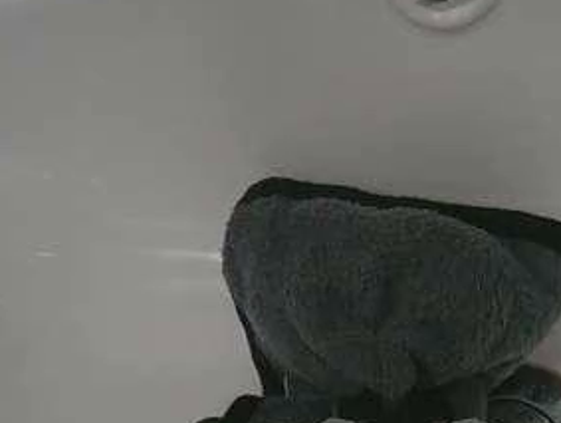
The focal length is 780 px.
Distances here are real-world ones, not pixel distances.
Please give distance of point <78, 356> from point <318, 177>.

It's about 10.3 cm.

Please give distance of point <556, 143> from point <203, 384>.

It's about 13.4 cm.

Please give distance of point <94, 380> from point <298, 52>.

It's about 13.1 cm.

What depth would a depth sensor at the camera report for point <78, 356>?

26.8 cm.

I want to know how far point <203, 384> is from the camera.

Roughly 25.6 cm from the viewpoint.

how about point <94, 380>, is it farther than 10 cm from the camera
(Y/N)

Y

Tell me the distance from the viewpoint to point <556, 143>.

Roughly 21.5 cm from the viewpoint.

